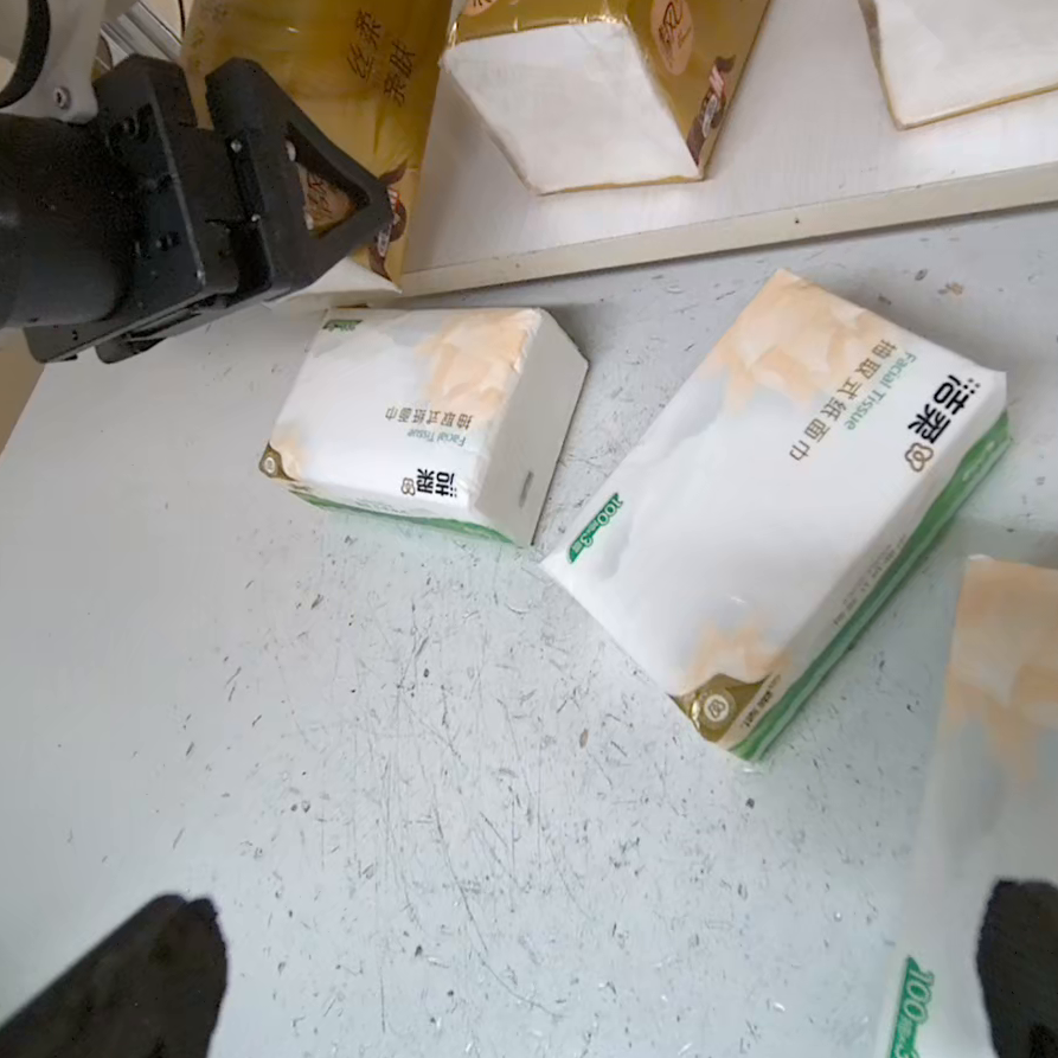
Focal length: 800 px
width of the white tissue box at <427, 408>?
Approximately 8.9 cm.
